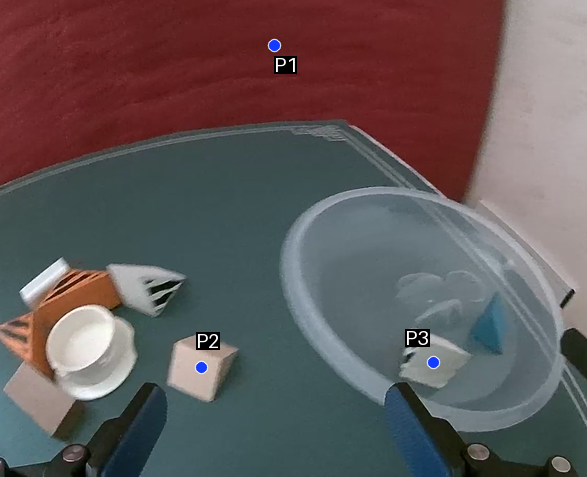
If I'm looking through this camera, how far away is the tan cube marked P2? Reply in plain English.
16.3 cm, roughly.

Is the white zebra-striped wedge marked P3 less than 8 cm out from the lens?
no

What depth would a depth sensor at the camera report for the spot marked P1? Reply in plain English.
50.0 cm.

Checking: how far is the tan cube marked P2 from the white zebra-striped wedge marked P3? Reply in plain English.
It comes to 13.3 cm.

